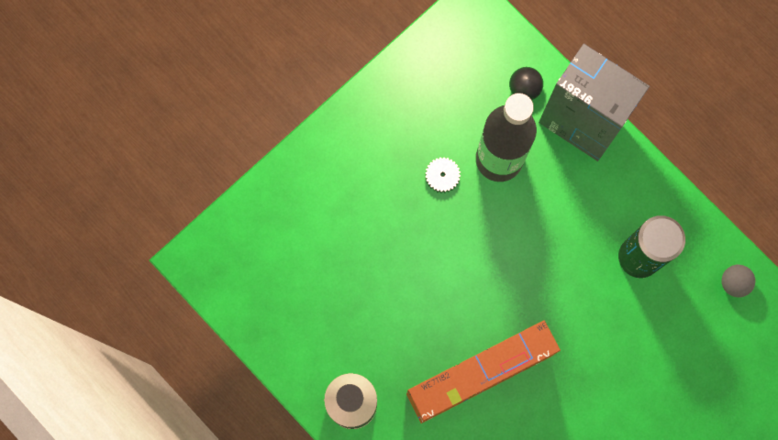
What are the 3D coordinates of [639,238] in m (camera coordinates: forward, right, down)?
(1.444, 0.283, 0.021)

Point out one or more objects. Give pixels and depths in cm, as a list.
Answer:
- bottle (350, 401): 139.4 cm
- ball (527, 82): 157.1 cm

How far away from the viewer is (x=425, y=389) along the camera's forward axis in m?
1.45

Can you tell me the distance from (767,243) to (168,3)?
3.697ft

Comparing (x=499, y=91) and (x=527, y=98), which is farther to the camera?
(x=499, y=91)

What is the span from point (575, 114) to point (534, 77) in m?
0.10

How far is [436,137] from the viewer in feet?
5.25

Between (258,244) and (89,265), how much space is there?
70.0 centimetres

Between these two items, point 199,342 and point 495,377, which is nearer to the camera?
point 495,377

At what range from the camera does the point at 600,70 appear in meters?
1.45

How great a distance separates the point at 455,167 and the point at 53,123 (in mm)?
934

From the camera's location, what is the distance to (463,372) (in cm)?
145.4

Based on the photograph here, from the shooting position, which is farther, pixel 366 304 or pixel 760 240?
pixel 760 240

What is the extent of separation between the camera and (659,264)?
1459 millimetres

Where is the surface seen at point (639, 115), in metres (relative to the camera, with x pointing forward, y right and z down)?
(2.235, 0.439, -0.182)

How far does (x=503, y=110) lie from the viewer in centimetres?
140.2

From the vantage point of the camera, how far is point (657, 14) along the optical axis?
227.1 centimetres

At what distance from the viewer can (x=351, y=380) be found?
56.16 inches
